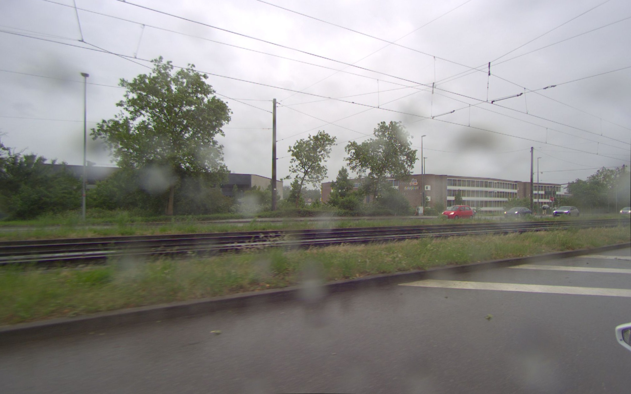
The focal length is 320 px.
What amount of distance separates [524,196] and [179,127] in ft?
228

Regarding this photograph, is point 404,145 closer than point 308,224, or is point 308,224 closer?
point 308,224

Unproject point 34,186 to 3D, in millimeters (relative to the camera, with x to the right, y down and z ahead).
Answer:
(-26392, -1138, 30139)

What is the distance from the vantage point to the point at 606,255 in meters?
9.10

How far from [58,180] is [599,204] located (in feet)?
334

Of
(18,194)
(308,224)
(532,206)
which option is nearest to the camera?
(308,224)

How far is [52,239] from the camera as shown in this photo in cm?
1000

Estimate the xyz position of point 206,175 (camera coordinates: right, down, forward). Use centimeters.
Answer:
(-1011, -207, 2939)

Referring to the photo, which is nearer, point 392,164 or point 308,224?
point 308,224

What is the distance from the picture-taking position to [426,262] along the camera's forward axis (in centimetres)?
655

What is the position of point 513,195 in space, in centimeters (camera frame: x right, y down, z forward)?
(4311, -73, 7129)

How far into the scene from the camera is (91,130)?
84.1ft

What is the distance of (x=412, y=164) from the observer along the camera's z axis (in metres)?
39.3

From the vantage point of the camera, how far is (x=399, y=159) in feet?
134

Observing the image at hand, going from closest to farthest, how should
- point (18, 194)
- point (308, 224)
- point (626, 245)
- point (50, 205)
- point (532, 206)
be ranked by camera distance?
point (626, 245) < point (308, 224) < point (18, 194) < point (50, 205) < point (532, 206)

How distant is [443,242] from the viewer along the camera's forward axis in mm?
8404

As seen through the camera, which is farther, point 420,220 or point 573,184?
point 573,184

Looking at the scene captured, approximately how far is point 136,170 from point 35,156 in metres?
12.7

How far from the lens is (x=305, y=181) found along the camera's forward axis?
34360 millimetres

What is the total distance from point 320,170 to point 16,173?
2886 centimetres

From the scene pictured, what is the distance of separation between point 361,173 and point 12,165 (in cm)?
3469

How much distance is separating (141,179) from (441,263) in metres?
27.8

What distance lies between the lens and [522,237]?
418 inches
